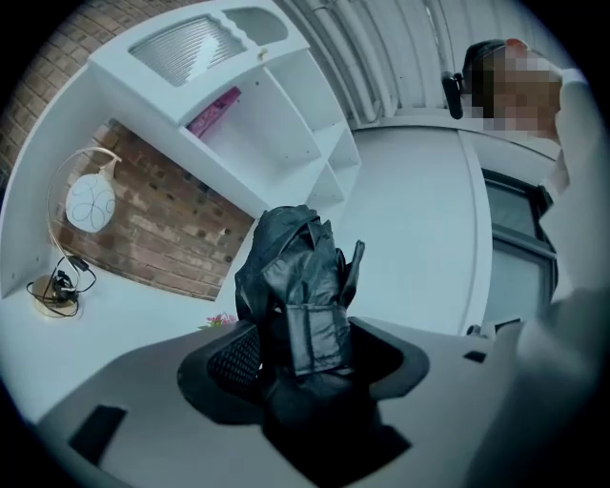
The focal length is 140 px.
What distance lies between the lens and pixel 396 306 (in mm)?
600

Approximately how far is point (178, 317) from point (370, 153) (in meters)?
1.666

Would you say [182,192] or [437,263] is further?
[437,263]

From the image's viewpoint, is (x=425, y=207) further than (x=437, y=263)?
Yes

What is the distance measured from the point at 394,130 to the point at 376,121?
0.263 metres

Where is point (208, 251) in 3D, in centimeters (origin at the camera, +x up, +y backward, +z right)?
(-2.5, -58.7, -43.9)

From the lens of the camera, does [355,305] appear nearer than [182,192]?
No

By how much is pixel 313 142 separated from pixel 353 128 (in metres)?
1.286

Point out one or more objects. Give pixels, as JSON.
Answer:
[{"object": "umbrella", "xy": [300, 285]}]

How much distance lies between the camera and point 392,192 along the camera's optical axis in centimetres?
85.0

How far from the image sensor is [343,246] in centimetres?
88.4

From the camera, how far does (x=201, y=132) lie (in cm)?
30.9

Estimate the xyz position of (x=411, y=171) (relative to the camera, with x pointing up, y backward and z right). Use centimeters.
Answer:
(53.6, -82.5, 76.5)

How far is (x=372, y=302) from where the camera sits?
2.188ft

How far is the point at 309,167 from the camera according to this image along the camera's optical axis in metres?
0.556

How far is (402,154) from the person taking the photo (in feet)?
2.986

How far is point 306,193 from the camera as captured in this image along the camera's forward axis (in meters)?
0.522

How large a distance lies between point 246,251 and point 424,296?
2.767 ft
